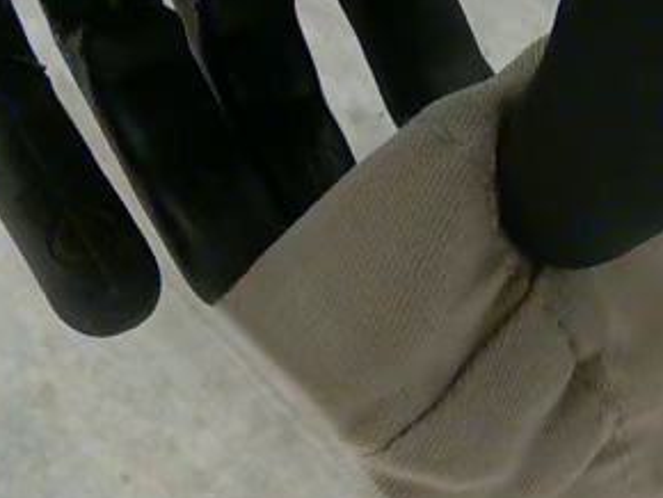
(1) What distance is point (222, 412) from the camera at (inches)? Don't use digits.
Solution: Twenty-seven inches.
(2) What distance is point (129, 416) from the camera at (inches)? Don't use digits.
Solution: Twenty-six inches.
(3) What distance is point (172, 320) from the camera at (inches)? Don't use digits.
Solution: Twenty-seven inches.
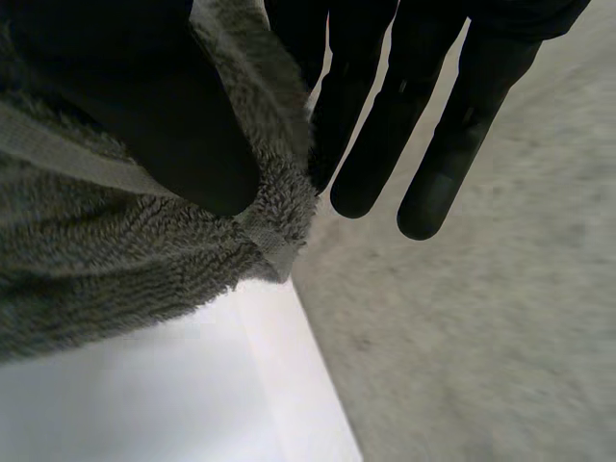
(4) What distance is point (346, 236) from the camera at (inches)? Don't use digits.
Solution: Twenty-five inches.
(5) What distance is point (158, 416) from the camera at (inches)? Don't use digits.
Solution: Thirteen inches.
(6) What distance is point (428, 286) from the camera at (inches)? Don't use digits.
Solution: Twenty-two inches.
